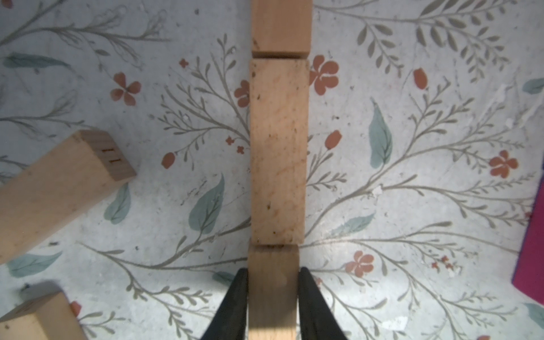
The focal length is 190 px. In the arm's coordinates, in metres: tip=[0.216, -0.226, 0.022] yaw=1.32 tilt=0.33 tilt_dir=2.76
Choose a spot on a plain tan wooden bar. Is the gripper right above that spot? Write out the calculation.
Plain tan wooden bar: at (272, 261)
Going straight down, the gripper lands at: (272, 277)
Gap right in the picture ≈ 0.000 m
Gap up in the picture ≈ 0.012 m
Picture right, in the arm's axes = (cos(yaw), sin(yaw)) = (cos(1.32), sin(1.32)) = (0.248, 0.969)
Picture up, in the arm's axes = (-sin(yaw), cos(yaw)) = (-0.969, 0.248)
Move = gap right · picture right + gap up · picture up = 0.000 · (0.248, 0.969) + 0.012 · (-0.969, 0.248) = (-0.012, 0.003) m
Goal = tip + move = (0.216, -0.226) + (-0.012, 0.003) = (0.204, -0.223) m
Length of the move = √((-0.012)² + 0.003²) = 0.012 m
Lined up (within 0.02 m)? 0.012 < 0.02, so yes
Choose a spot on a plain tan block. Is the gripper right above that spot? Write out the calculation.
Plain tan block: at (84, 169)
Going straight down, the gripper lands at: (272, 277)
Gap right in the picture ≈ -0.081 m
Gap up in the picture ≈ 0.053 m
Picture right, in the arm's axes = (cos(yaw), sin(yaw)) = (cos(1.32), sin(1.32)) = (0.248, 0.969)
Picture up, in the arm's axes = (-sin(yaw), cos(yaw)) = (-0.969, 0.248)
Move = gap right · picture right + gap up · picture up = -0.081 · (0.248, 0.969) + 0.053 · (-0.969, 0.248) = (-0.071, -0.065) m
Goal = tip + move = (0.216, -0.226) + (-0.071, -0.065) = (0.145, -0.291) m
Length of the move = √((-0.071)² + (-0.065)²) = 0.096 m
Lined up (within 0.02 m)? 0.096 ≥ 0.02, so no
